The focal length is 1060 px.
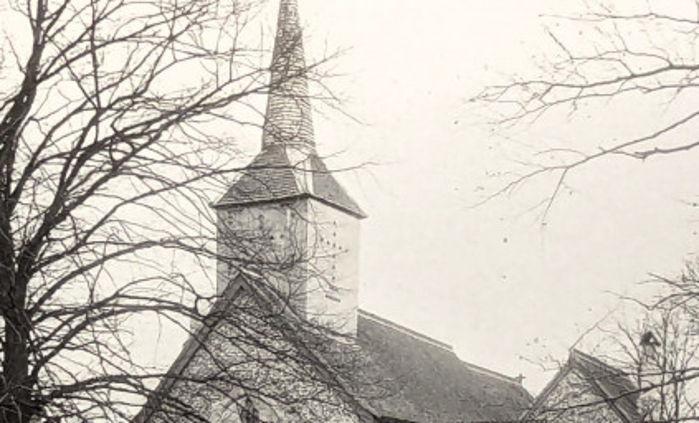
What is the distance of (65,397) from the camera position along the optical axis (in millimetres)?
14287

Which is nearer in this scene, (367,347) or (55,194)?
(55,194)

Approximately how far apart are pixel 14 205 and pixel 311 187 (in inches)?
622

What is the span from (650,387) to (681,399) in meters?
24.6

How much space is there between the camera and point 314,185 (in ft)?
98.7

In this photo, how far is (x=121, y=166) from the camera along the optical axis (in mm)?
14176

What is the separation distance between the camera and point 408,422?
29.0 meters

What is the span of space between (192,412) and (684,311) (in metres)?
8.95

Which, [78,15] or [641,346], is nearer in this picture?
[78,15]

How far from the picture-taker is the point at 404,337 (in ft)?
121

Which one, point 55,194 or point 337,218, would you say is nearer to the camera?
point 55,194

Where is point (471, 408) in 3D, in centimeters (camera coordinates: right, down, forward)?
(377, 608, 3250)

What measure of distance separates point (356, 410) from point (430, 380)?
7876 mm

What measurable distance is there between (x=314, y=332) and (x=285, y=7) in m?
12.2

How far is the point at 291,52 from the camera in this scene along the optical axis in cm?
1433

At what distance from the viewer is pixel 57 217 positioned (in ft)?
44.9

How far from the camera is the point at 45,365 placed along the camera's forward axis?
14.4 metres

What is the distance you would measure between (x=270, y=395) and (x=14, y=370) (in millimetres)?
3482

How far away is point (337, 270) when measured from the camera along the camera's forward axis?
31.4 meters

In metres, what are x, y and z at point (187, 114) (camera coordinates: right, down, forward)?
(-2.13, -1.27, 14.06)

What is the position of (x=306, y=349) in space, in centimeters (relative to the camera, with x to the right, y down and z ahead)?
(-57, 184, 1414)
